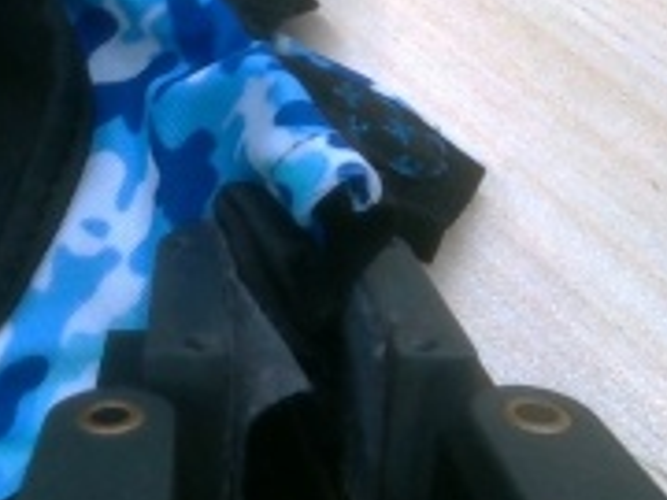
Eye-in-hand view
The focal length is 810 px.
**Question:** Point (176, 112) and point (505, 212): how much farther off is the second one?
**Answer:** Roughly 1.3 in.

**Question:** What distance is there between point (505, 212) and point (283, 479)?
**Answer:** I get 2.2 in.

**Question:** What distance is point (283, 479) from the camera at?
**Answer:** I'd say 3.4 in.

